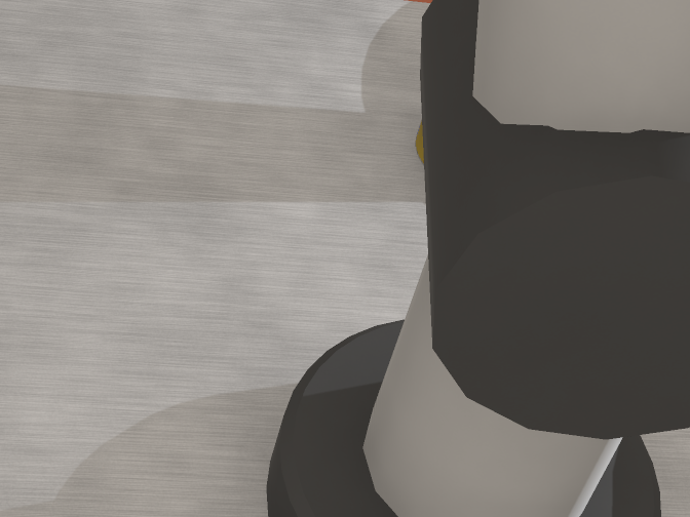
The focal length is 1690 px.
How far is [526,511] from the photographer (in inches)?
21.67

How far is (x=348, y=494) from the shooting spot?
0.58 meters

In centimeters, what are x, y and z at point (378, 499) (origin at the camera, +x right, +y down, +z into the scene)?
(1.1, 8.2, 57.7)

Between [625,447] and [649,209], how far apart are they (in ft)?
0.69

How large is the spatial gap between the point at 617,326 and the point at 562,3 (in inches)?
3.81

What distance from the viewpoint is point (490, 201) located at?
0.43m

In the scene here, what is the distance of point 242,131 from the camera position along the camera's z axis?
741 millimetres

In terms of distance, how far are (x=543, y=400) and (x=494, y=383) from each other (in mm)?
17

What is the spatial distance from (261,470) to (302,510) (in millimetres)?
52

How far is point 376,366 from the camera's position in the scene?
617mm

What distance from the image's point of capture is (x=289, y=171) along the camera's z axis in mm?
729

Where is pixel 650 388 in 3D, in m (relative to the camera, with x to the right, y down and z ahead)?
(0.087, 0.037, 0.476)

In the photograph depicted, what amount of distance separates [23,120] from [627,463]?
29.3 centimetres

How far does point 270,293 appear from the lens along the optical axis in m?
0.68

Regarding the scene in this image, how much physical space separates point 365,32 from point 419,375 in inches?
12.17

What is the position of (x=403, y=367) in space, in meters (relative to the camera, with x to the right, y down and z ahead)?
(0.019, 0.036, 0.548)

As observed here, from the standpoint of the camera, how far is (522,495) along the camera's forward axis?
54.4 centimetres

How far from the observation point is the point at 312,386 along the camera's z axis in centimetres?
60.5
